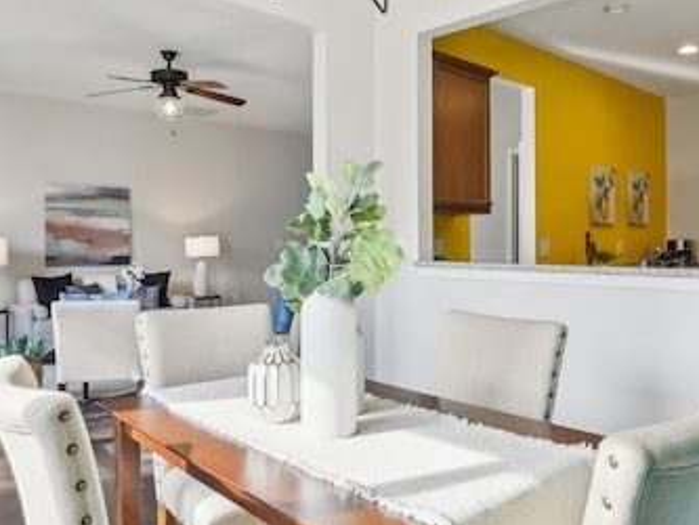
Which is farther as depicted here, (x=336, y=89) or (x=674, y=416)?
(x=336, y=89)

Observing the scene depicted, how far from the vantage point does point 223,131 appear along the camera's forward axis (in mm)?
8614

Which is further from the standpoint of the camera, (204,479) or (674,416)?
(674,416)

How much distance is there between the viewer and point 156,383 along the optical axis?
227cm

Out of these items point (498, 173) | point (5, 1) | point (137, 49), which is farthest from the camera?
point (498, 173)

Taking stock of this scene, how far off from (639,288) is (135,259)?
6.46m

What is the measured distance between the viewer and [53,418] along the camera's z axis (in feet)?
3.54

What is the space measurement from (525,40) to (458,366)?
302 cm

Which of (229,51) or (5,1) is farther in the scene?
(229,51)

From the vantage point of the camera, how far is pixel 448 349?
2176 mm

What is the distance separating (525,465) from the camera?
132cm

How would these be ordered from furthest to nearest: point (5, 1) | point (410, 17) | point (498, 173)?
point (498, 173)
point (5, 1)
point (410, 17)

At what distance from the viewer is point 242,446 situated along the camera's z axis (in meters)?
1.56

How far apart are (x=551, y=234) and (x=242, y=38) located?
2.69m

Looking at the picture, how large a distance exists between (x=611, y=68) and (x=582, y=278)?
119 inches

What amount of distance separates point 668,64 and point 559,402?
337cm

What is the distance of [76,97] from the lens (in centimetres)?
727

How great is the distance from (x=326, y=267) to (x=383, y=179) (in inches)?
80.7

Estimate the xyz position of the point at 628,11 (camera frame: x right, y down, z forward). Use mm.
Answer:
(1699, -1528, 3796)

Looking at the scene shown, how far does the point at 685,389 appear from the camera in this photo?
7.85 feet

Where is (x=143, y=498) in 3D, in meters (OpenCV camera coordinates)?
(-0.88, 1.03, 3.07)

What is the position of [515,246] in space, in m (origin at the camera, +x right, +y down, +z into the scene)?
(1.62, -0.16, 6.27)

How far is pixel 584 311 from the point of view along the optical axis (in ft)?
8.95
